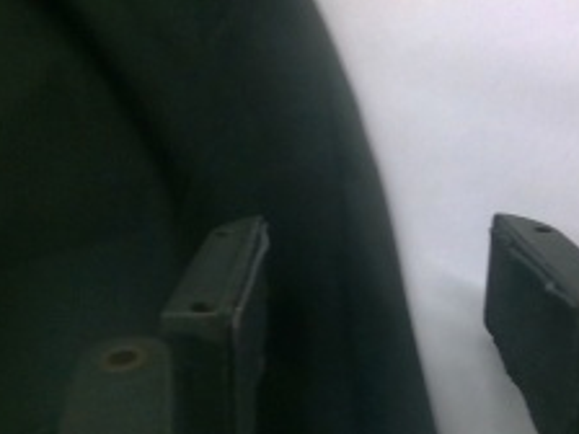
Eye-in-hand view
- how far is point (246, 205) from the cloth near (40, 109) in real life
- 7.7 cm.
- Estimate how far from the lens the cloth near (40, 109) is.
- 18.4 cm.
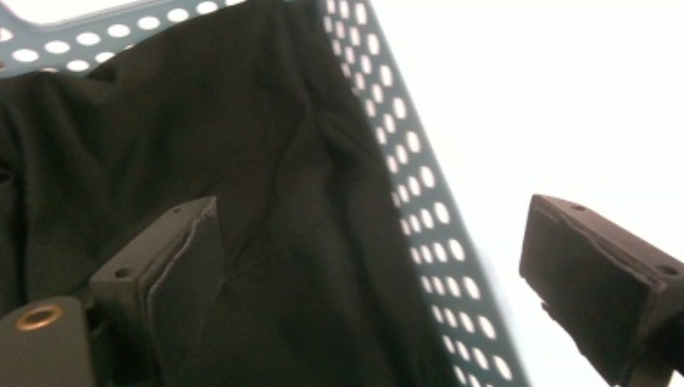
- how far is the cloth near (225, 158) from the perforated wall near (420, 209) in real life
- 9.9 cm.
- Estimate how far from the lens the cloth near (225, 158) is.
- 19.2 cm.
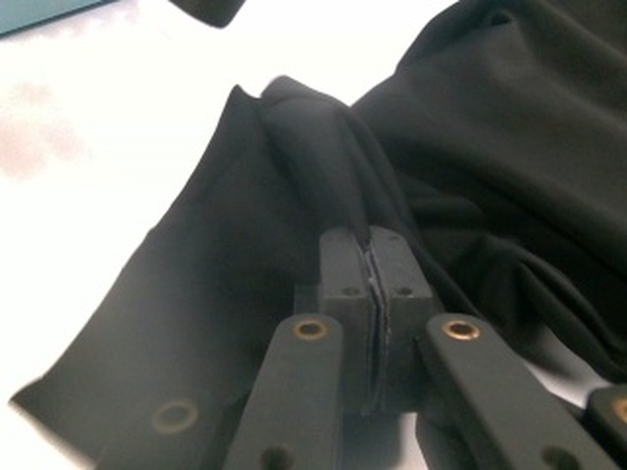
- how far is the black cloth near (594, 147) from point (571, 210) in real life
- 5.0 cm.
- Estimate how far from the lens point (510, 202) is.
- 12.5 cm.
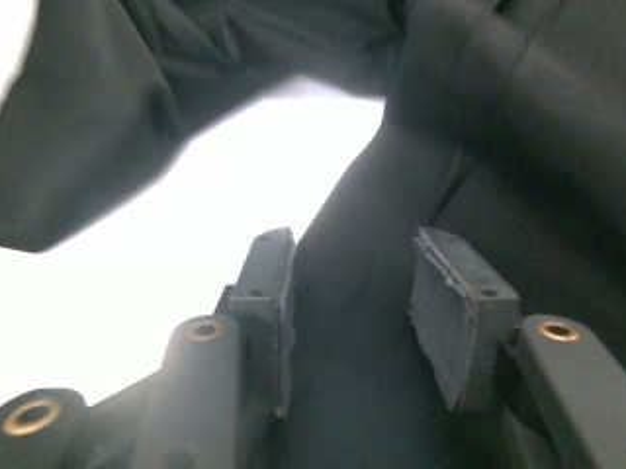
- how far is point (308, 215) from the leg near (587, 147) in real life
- 8.5 cm.
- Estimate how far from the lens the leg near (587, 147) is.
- 12.1 cm.
